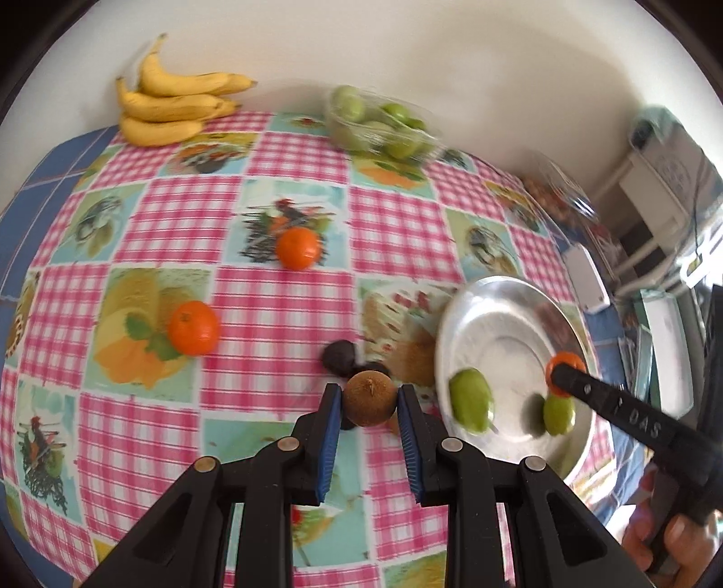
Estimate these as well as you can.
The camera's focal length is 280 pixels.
The distance between the lens and the spot at [290, 425] is 182 millimeters.
From the camera, the spot at [259, 309] is more distant than the spot at [221, 375] by 30 millimeters.
Relative to the camera, the steel bowl at [492, 298] sits at a depth of 272 millimeters.
For the spot at [512, 354] versus the brown kiwi at [369, 398], the deeper object is the spot at [512, 354].
Given the spot at [323, 215] and the spot at [255, 375], the farther one from the lens is the spot at [323, 215].
